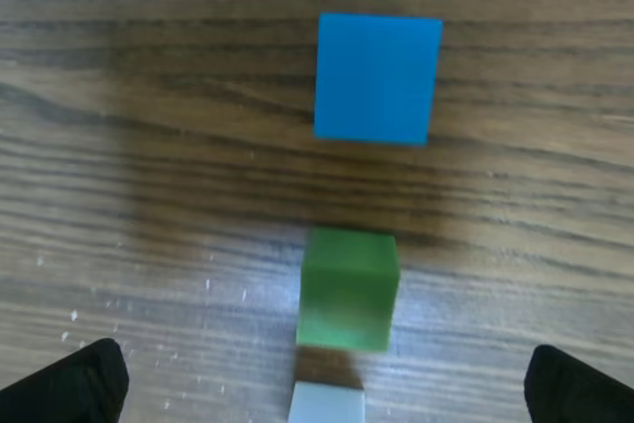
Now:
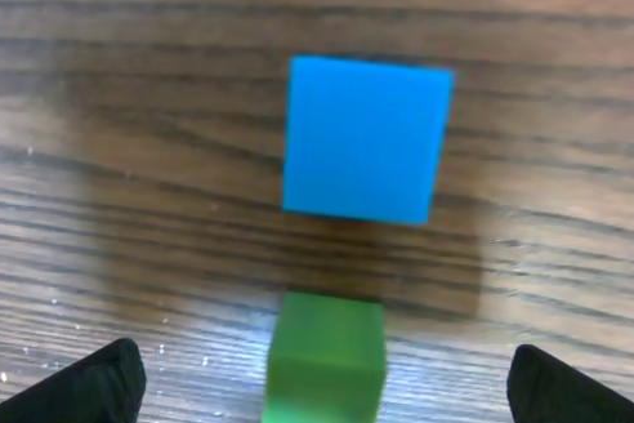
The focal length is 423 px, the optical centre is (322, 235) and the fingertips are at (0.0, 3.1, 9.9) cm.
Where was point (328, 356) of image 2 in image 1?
[352, 265]
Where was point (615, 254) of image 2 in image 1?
[590, 183]
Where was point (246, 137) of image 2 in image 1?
[278, 94]
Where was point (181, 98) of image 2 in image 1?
[226, 64]
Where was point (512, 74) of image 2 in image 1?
[494, 31]
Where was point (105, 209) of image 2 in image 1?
[164, 161]
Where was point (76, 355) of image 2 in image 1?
[135, 293]
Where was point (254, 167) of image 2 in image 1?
[285, 119]
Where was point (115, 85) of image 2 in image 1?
[172, 56]
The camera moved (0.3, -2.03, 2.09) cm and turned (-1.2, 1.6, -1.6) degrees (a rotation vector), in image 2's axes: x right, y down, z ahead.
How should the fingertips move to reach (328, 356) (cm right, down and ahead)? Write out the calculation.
Match in image 1: (352, 265)
Lens distortion: small
Without the rotation = (352, 265) rotated by (1.2, -1.6, 1.6) degrees = (339, 257)
Shift in y = 257 - 356 = -99 px
Pixels from centre = 257 - 235 = 22 px
Depth = (focal length × move down - pixels from centre × move ahead) / shift = (423 × (-2.03) - 22 × 2.09) / (-99) = (-858.69 - 45.98) / (-99) = -904.67 / (-99) = 9.1 cm
Right of the camera = (x - centre x) × depth / focal length = (328 - 322) × 9.1 / 423 = 0.1 cm
Down from the camera = (y - centre y) × depth / focal length = (356 - 235) × 9.1 / 423 = 2.6 cm
Offset = (right, down, depth) - fingertips = (0.1, 2.6, 9.1) - (0.0, 3.1, 9.9) = (0.1, -0.5, -0.8) cm
If I closed now, would that point be between the fingertips? yes
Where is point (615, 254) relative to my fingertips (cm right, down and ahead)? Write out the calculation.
Match in image 1: (590, 183)
Lens distortion: small
Without the rotation = (590, 183) rotated by (1.2, -1.6, 1.6) degrees = (576, 182)
Shift in y = 182 - 254 = -72 px
Pixels from centre = 182 - 235 = -53 px
Depth = (focal length × move down - pixels from centre × move ahead) / shift = (423 × (-2.03) - (-53) × 2.09) / (-72) = (-858.69 - (-110.77)) / (-72) = -747.92 / (-72) = 10.4 cm
Right of the camera = (x - centre x) × depth / focal length = (615 - 322) × 10.4 / 423 = 7.2 cm
Down from the camera = (y - centre y) × depth / focal length = (254 - 235) × 10.4 / 423 = 0.5 cm
Offset = (right, down, depth) - fingertips = (7.2, 0.5, 10.4) - (0.0, 3.1, 9.9) = (7.2, -2.6, 0.5) cm
If I closed now, would that point be between the fingertips? no
